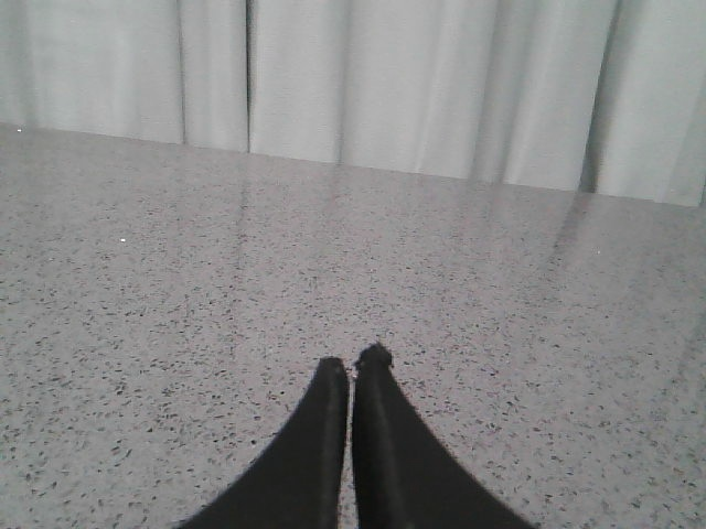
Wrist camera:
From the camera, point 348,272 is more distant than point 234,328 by 8 centimeters.
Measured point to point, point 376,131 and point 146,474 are 49 centimeters apart.
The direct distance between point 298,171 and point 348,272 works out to 24 centimeters.
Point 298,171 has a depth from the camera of 58 centimeters.
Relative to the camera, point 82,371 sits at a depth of 25 centimeters.
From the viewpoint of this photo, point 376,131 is 63 centimeters away.
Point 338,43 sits 58 centimeters from the camera.
